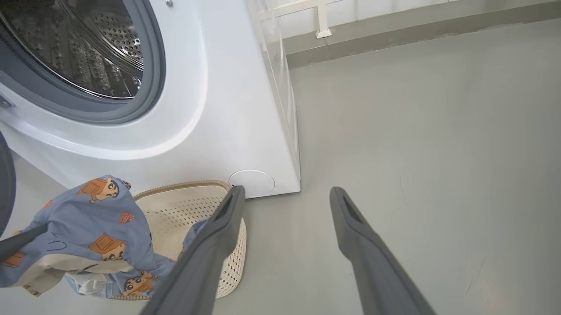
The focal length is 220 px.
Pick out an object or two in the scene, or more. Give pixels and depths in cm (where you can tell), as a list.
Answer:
- steel drum [87, 53]
- basket [188, 210]: 53.2 cm

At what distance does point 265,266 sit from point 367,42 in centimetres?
96.1

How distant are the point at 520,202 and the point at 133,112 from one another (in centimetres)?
75.8

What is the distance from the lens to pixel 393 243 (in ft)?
1.372

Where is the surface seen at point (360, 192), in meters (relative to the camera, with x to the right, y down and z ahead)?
(0.190, 0.085, 0.511)

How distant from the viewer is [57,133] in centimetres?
41.8

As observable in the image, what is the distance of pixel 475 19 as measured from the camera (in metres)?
0.840

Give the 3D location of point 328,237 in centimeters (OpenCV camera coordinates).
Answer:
(10.4, 17.0, 45.7)

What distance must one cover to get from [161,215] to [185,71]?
0.373m

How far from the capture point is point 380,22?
0.967 metres

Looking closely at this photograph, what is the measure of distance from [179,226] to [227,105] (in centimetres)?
37.9

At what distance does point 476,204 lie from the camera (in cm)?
42.7

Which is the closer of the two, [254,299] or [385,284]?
[385,284]

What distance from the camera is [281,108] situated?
0.375 metres

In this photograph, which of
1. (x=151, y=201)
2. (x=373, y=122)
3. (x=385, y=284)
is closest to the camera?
(x=385, y=284)

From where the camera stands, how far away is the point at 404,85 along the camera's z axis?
0.745m

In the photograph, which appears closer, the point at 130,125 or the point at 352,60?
the point at 130,125

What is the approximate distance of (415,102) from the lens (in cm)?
67.4
